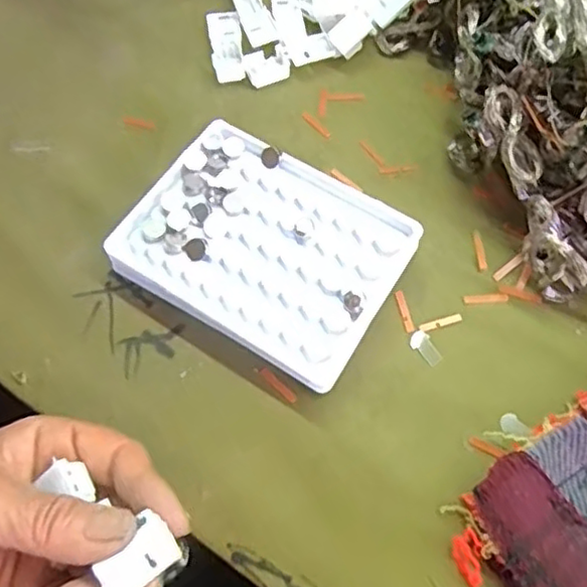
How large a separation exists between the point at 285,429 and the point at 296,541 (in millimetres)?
46

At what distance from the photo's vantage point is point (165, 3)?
17.13 inches

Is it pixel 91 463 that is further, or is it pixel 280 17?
pixel 280 17

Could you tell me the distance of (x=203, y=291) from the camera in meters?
0.33

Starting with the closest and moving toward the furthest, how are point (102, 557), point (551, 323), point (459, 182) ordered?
1. point (102, 557)
2. point (551, 323)
3. point (459, 182)

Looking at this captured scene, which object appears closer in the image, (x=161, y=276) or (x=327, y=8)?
(x=161, y=276)

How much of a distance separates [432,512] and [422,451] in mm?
26

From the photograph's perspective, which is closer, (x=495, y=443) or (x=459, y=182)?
(x=495, y=443)

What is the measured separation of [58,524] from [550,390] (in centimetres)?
21.4

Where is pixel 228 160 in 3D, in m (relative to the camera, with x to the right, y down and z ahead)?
(-0.034, -0.070, 0.348)

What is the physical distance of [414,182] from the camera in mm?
363

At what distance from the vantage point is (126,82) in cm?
39.3

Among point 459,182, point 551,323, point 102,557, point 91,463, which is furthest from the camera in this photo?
point 459,182

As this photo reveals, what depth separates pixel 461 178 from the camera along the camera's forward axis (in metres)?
0.36

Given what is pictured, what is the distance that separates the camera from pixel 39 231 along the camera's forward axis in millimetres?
369

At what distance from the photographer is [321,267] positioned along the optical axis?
325 mm

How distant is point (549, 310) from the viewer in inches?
12.87

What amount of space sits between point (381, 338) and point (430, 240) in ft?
0.20

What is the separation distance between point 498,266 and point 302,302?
10.4cm

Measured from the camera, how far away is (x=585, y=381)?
1.019 feet

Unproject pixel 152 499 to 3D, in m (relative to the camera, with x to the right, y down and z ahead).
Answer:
(-0.053, 0.077, 0.265)

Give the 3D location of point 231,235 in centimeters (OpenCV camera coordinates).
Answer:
(-3.1, -2.9, 33.3)

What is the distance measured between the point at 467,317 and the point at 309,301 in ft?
0.26
